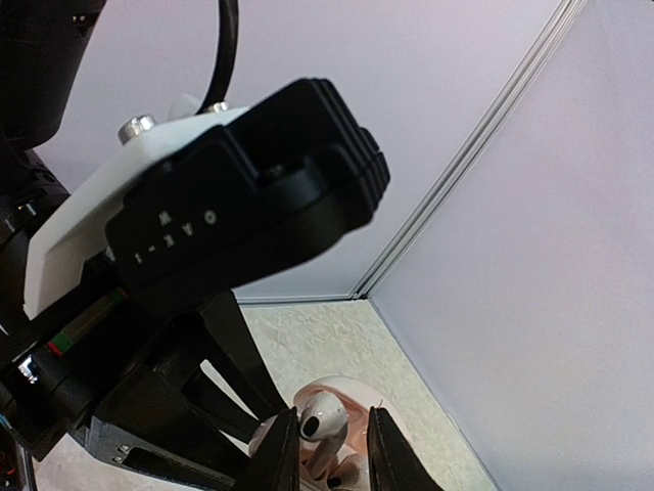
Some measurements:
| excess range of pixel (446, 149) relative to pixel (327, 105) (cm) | 60.9 |
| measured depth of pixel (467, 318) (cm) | 66.1 |
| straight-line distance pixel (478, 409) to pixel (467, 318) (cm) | 19.4 |
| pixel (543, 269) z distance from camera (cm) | 55.4 |
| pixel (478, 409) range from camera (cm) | 61.2 |
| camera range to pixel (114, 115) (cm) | 32.5 |
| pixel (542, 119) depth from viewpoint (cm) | 56.3 |
